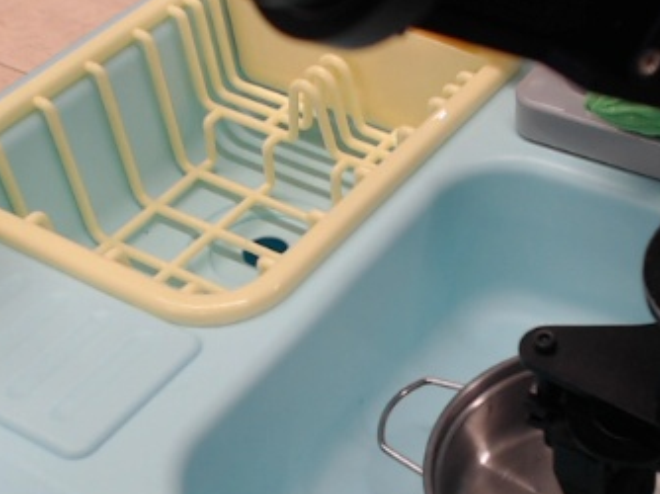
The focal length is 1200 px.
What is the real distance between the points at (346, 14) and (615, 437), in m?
0.169
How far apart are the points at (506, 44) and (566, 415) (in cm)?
14.2
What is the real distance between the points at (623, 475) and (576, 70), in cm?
14.5
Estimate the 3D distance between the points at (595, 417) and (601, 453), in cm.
0.8
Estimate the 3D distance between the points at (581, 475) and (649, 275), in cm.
7.1
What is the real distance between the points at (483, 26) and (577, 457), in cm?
14.7
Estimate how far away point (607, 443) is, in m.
0.280
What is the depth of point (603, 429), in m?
0.278
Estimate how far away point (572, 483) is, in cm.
28.8
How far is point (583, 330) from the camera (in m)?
0.280
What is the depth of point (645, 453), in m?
0.281
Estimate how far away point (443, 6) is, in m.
0.145
